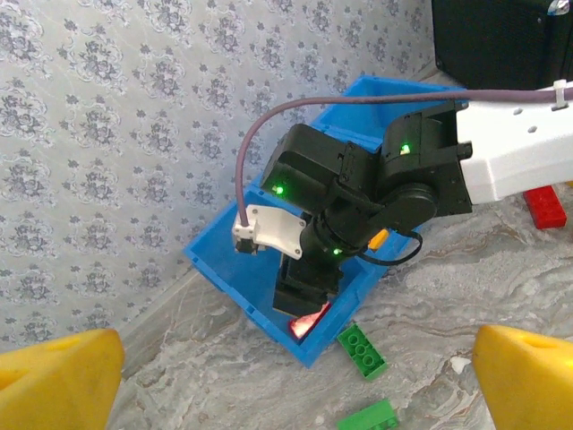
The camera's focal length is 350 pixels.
Horizontally, the green lego at 363,353 is offset from the gripper to the right.
In the wrist camera frame, the gripper points at the green lego at 363,353 by going down.
The axial distance from the jaws to the green lego at 363,353 is 257 millimetres.
